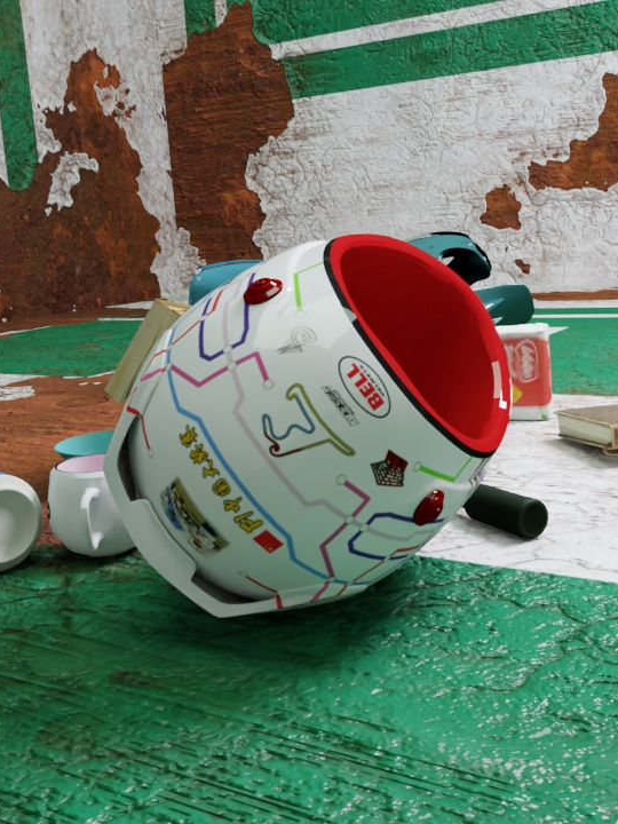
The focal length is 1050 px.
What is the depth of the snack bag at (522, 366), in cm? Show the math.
Endpoints: (523, 323), (531, 420)
Actual span ~ 11.6 cm
Apparent span = sqrt((531 - 523)**2 + (420 - 323)**2) = 97 px
Depth = focal length * actual span / apparent span = 1050 * 11.6 / 97 = 125.6 cm
